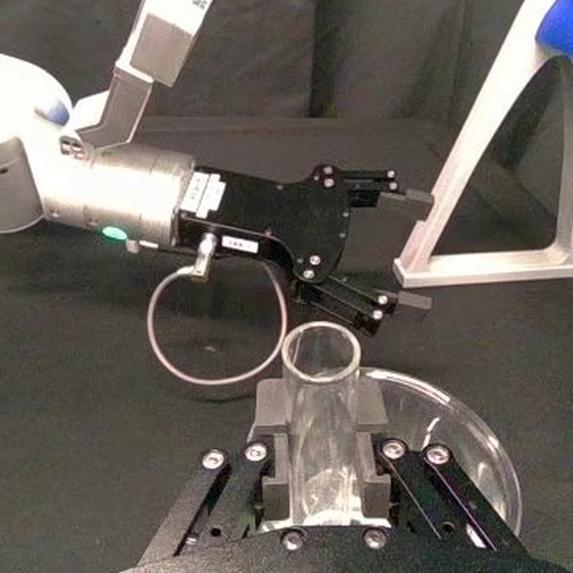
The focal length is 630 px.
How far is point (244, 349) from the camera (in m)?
0.431
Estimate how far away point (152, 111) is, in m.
0.800
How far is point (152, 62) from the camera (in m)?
0.273
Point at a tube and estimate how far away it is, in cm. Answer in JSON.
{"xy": [320, 349], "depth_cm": 14.0}
